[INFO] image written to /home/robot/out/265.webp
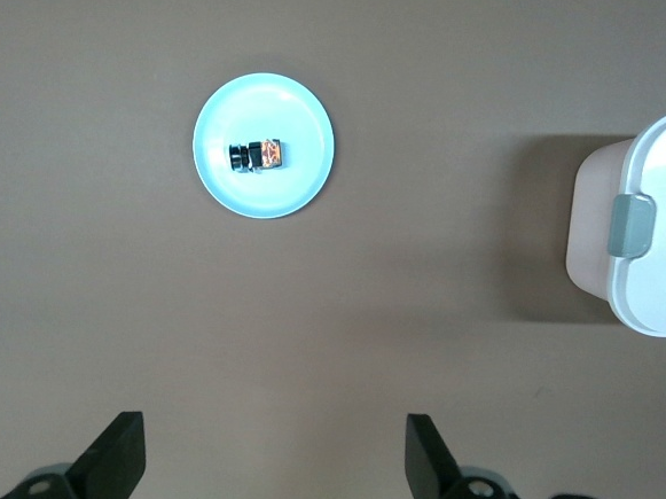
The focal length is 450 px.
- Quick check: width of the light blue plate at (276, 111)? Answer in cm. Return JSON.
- {"answer_cm": 18.5}
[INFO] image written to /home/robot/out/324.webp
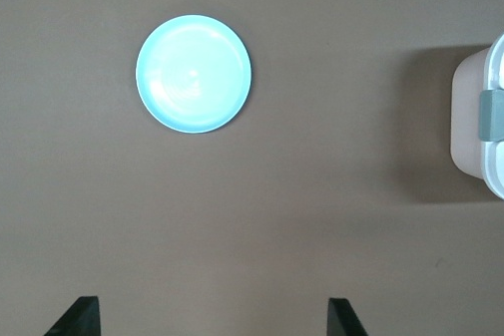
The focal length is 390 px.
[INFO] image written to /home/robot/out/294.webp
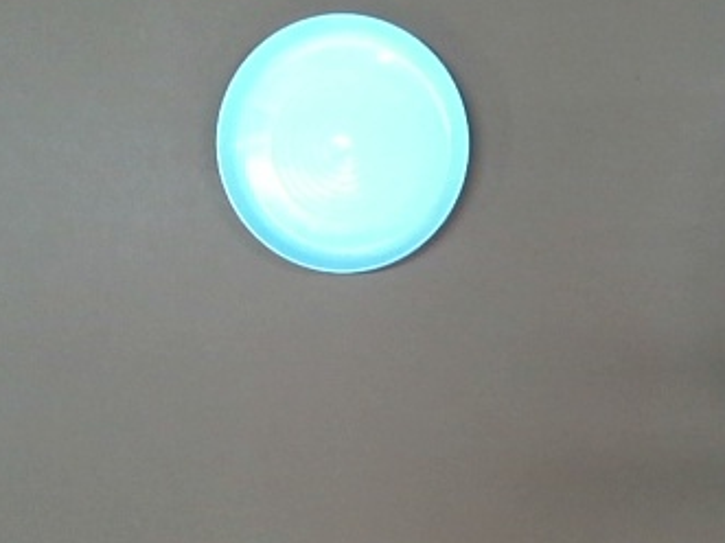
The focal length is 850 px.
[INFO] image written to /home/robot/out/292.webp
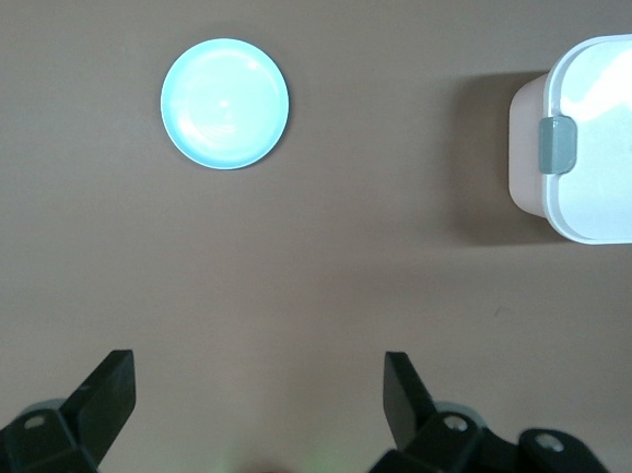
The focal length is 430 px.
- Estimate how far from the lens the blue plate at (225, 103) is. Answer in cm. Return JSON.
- {"answer_cm": 62.1}
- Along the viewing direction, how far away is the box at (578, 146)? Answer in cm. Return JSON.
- {"answer_cm": 48.0}
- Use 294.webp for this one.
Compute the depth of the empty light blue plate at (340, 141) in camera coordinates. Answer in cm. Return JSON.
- {"answer_cm": 62.9}
